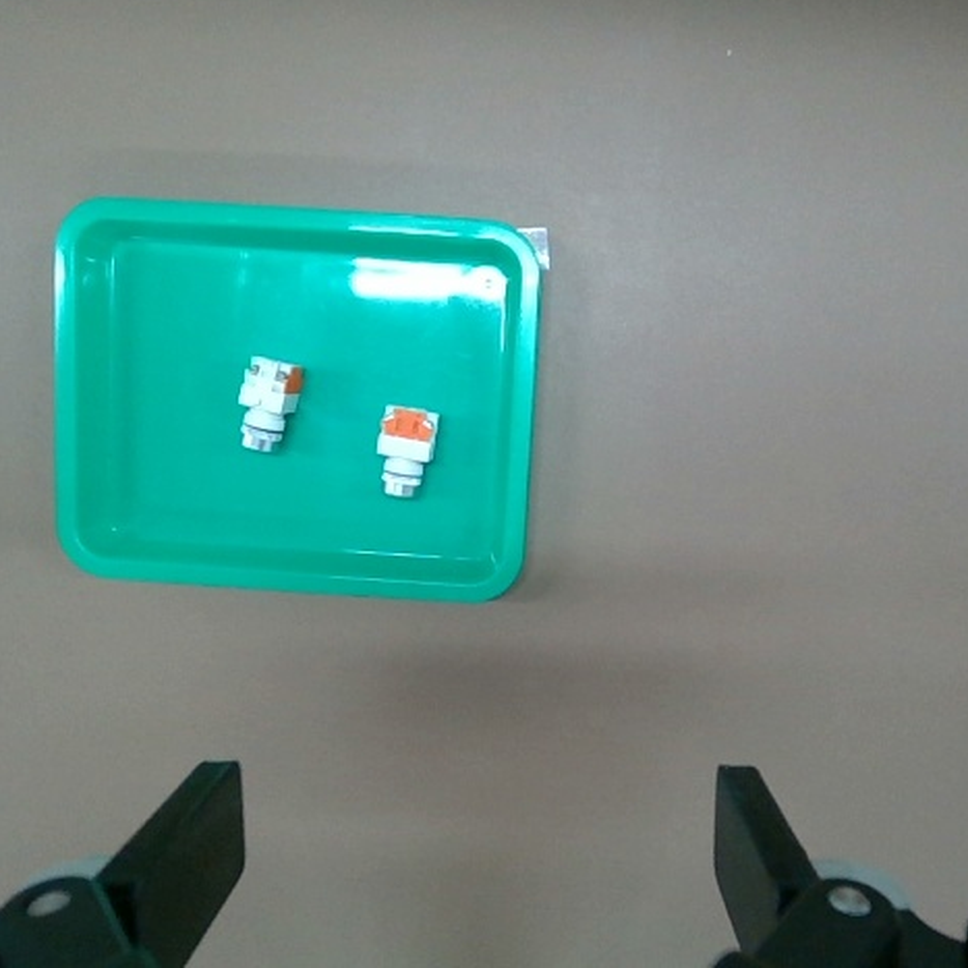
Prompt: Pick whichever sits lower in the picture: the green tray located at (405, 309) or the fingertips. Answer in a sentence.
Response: In the picture, the fingertips appear lower than the green tray located at (405, 309).

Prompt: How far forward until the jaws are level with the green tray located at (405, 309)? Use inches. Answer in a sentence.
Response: The remaining forward travel before the fingers are even with the green tray is 16.4 inches.

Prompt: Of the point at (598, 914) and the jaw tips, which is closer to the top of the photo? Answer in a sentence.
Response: The jaw tips are nearer the top of the photo than the point at (598, 914).

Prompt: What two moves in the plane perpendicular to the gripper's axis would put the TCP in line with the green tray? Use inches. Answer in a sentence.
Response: Relative to where the gripper currently aims, the green tray lies 3.2 inches left and 5.7 inches up.

